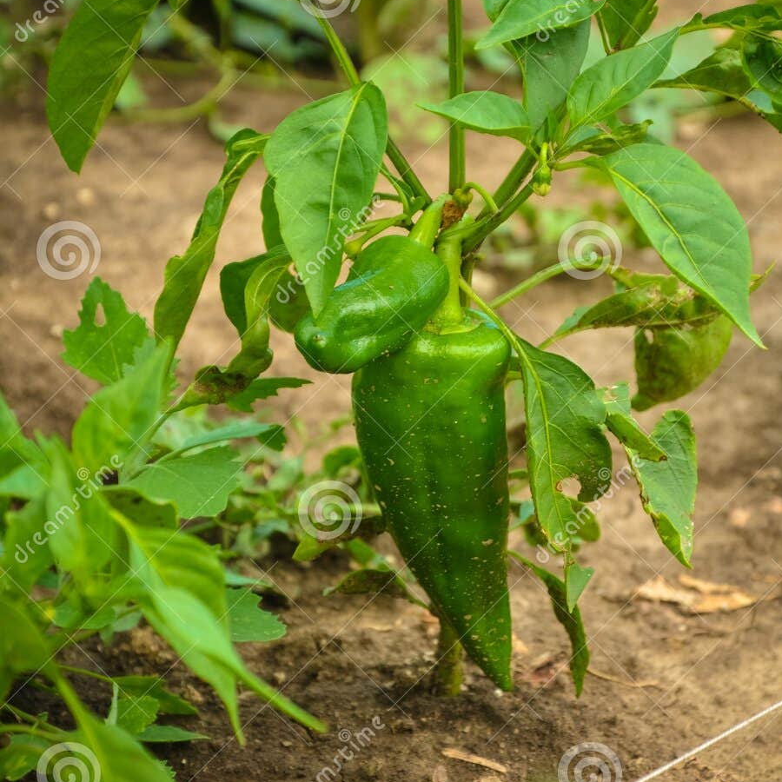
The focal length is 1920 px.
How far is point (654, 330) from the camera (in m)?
0.585
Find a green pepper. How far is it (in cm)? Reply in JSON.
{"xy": [446, 471], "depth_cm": 56.1}
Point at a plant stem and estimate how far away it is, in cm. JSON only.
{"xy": [453, 12], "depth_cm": 55.3}
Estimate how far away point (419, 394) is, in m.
0.549
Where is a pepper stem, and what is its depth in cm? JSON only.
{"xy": [454, 278], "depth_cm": 55.9}
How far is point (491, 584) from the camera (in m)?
0.588
